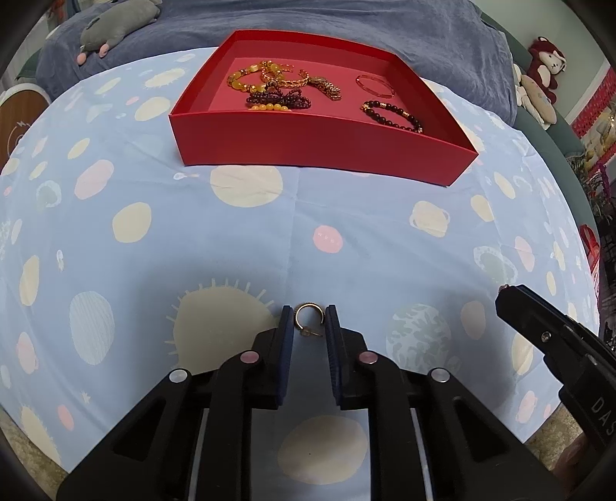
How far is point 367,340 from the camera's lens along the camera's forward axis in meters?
0.13

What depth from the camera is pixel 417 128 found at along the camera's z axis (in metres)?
0.23

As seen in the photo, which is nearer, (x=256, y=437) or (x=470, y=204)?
(x=256, y=437)

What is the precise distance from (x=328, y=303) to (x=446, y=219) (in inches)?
5.05

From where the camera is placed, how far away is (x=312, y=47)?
24.6 centimetres

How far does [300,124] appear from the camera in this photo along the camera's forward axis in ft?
0.44

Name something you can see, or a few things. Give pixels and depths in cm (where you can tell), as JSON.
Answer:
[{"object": "shallow red cardboard tray", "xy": [319, 148], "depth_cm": 15.5}, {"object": "gold chain-link bracelet", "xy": [287, 81]}, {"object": "glossy black bead bracelet", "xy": [390, 113]}, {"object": "thin post", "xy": [313, 333], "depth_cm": 12.4}, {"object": "thin red-gold bangle", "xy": [374, 84]}]

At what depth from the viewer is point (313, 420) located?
10.4cm

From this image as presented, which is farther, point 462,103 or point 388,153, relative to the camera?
point 462,103

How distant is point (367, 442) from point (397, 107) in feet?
1.05

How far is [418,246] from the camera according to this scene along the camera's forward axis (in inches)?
6.33

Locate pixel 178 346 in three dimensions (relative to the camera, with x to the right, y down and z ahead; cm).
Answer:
(-7.1, 5.3, 10.8)

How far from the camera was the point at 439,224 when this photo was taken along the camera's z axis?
174 mm

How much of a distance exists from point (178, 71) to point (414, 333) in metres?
0.41

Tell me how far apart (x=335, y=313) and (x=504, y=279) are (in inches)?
7.01

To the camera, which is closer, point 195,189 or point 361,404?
point 361,404

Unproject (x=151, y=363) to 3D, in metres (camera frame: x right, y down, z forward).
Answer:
(-0.088, 0.063, 0.100)

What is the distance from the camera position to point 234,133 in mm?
135
